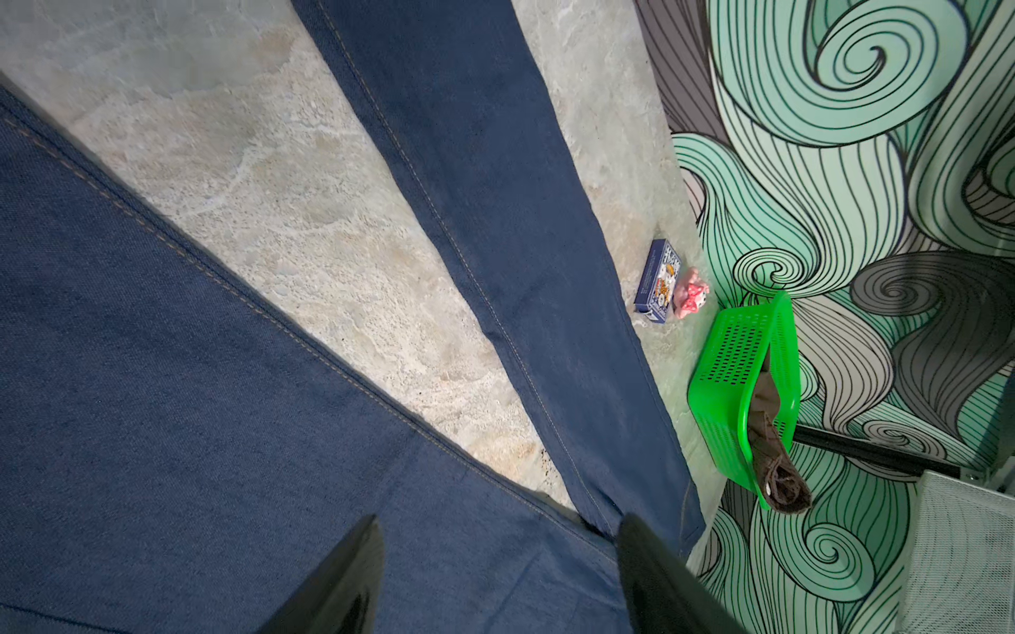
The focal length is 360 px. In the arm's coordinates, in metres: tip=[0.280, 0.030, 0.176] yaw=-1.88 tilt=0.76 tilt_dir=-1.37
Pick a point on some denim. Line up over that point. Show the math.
Denim: pixel (431, 64)
Going straight down, the gripper lands at: (321, 387)
Gap right in the picture ≈ 0.081 m
Gap up in the picture ≈ 0.201 m
Picture right, in the arm's axes = (cos(yaw), sin(yaw)) = (cos(-1.88), sin(-1.88)) = (-0.304, -0.953)
Picture up, in the arm's axes = (-sin(yaw), cos(yaw)) = (0.953, -0.304)
Move = gap right × picture right + gap up × picture up = 0.081 × (-0.304, -0.953) + 0.201 × (0.953, -0.304) = (0.167, -0.138) m
Goal = tip + move = (0.280, 0.030) + (0.167, -0.138) = (0.447, -0.108) m
Distance to move = √(0.167² + (-0.138)²) = 0.217 m
Lined up already (within 0.02 m)? 0.217 ≥ 0.02, so no
